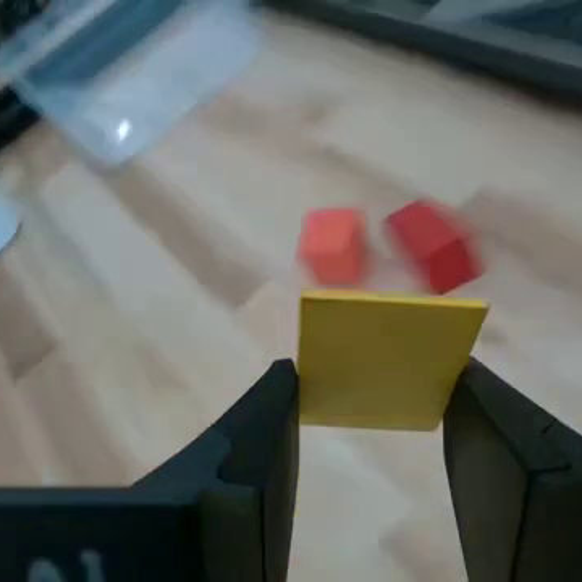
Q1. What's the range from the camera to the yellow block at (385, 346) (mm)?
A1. Looks like 89 millimeters.

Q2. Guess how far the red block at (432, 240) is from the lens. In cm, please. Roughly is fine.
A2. 27 centimeters, roughly.

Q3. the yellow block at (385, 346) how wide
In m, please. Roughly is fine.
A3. 0.03 meters

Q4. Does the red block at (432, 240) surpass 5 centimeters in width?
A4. no

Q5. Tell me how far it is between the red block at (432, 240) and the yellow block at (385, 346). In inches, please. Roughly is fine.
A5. Best guess: 8 inches.

